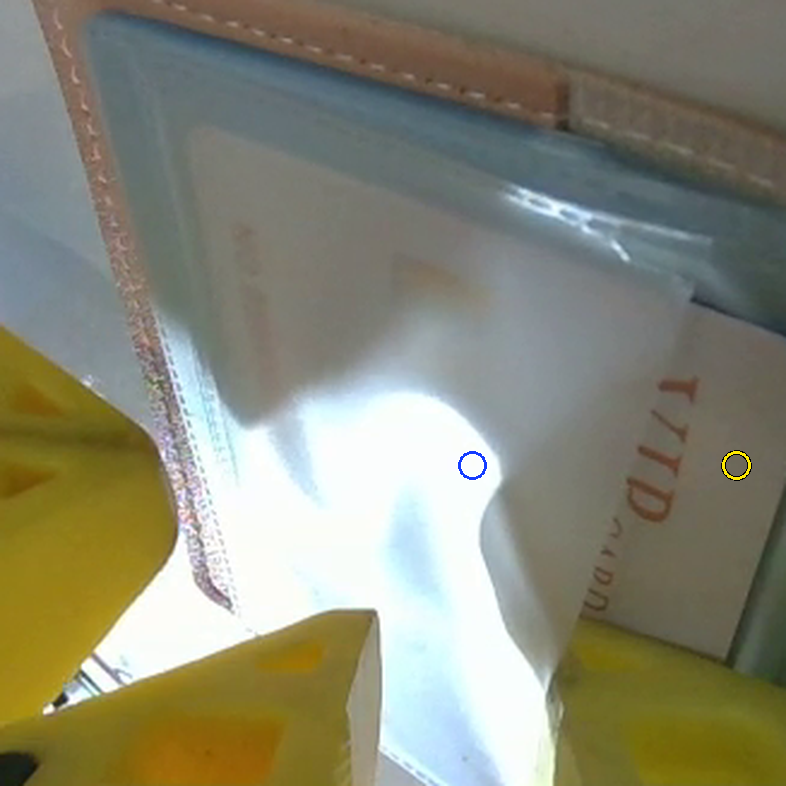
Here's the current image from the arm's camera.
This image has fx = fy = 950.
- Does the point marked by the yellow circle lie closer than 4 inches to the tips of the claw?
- yes
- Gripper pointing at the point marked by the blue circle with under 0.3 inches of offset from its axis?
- no
